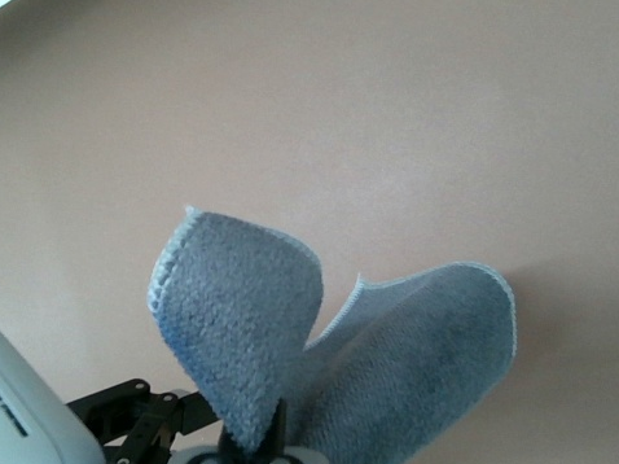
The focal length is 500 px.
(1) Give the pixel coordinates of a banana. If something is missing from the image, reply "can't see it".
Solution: can't see it
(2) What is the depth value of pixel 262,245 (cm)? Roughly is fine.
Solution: 15
